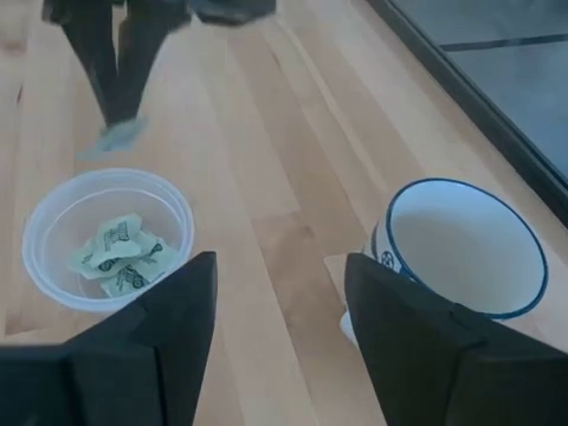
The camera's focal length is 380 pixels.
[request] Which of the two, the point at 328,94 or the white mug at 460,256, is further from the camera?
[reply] point at 328,94
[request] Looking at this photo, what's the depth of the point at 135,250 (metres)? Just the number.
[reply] 0.264
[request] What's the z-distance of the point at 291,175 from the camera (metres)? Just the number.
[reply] 0.364
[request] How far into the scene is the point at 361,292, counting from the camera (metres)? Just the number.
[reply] 0.096
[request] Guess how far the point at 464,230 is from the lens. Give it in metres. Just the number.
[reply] 0.245
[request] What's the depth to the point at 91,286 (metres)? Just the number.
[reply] 0.255
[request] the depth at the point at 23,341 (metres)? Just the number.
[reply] 0.233
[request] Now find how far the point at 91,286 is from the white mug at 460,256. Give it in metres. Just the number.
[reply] 0.247
